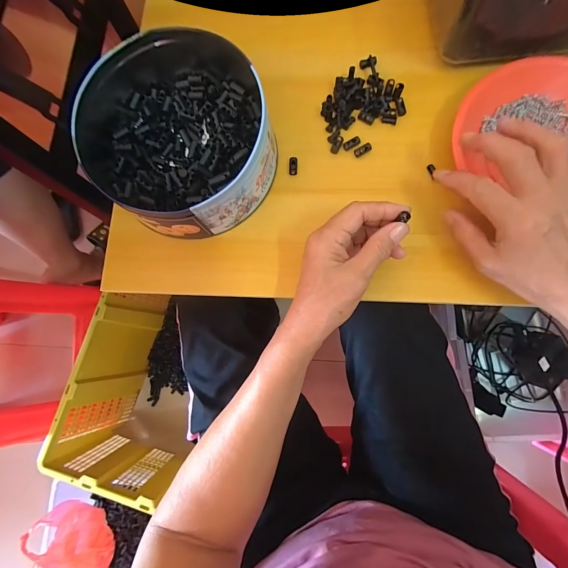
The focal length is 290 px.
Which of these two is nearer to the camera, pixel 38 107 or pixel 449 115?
pixel 449 115

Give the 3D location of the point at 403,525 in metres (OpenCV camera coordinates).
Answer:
(0.130, 0.263, 0.318)

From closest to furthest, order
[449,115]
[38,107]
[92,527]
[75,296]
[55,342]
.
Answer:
[449,115], [38,107], [92,527], [75,296], [55,342]

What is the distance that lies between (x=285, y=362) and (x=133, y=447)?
662 millimetres

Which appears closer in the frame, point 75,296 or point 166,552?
point 166,552

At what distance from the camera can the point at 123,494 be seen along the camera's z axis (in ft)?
1.829

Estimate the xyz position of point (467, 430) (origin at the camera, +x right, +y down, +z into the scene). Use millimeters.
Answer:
(220, 176, 350)

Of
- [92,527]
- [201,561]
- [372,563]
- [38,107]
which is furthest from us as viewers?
[92,527]

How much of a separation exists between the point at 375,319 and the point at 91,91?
0.380m

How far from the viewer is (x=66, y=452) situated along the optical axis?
617 mm

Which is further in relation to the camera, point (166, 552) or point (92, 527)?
point (92, 527)

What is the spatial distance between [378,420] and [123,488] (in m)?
0.523

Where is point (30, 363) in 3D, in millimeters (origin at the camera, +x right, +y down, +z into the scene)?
(-858, 270, 987)

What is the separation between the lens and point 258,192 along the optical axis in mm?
303

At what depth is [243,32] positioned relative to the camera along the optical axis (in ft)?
1.159

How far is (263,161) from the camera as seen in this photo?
0.283m

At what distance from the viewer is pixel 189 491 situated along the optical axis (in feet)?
0.833

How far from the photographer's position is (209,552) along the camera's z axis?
0.779 ft

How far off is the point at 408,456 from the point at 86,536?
0.791m

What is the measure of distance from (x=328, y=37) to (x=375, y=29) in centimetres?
5.5

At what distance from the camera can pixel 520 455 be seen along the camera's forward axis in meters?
0.679

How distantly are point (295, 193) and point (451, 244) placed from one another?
0.174 m

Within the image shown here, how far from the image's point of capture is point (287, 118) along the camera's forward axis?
33.5 cm
